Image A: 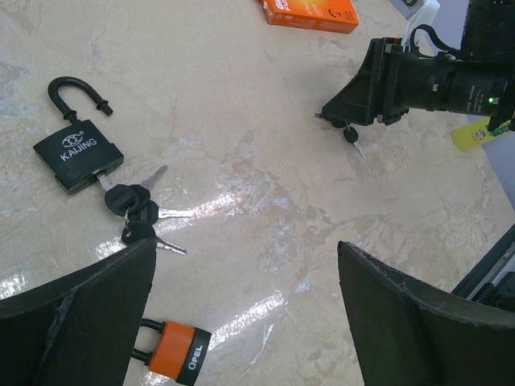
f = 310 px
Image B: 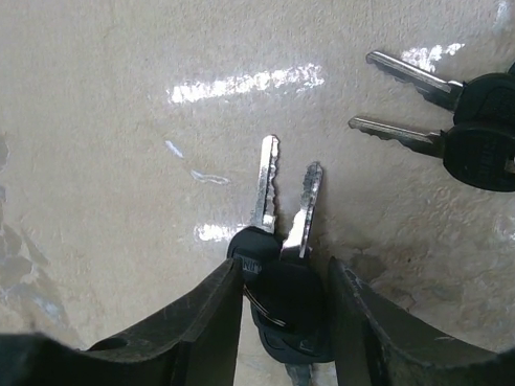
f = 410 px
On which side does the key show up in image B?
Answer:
right
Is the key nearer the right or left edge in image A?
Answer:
left
